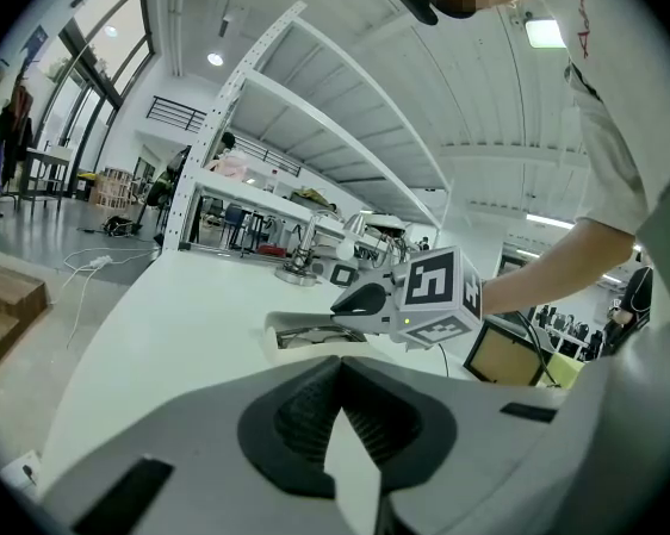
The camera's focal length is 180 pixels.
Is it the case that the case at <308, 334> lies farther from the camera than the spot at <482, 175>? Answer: No.
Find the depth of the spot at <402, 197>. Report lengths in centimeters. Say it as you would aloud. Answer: One hundred twenty-four centimetres.
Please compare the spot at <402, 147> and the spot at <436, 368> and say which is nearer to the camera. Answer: The spot at <436, 368>.
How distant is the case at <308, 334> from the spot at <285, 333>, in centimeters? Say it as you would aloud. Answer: Three centimetres.
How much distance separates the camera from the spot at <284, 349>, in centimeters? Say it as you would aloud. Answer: Twenty-one centimetres.
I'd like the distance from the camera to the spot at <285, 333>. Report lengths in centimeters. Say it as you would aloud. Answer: Twenty-three centimetres.
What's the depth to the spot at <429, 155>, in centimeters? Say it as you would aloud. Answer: One hundred nineteen centimetres.
